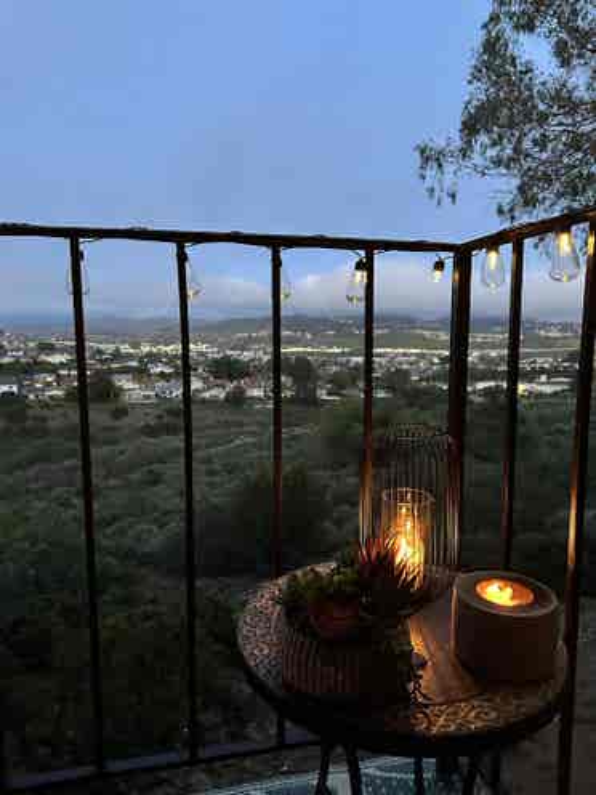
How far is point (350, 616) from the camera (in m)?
0.755
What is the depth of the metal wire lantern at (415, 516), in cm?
104.2
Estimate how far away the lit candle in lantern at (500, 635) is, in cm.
81.9
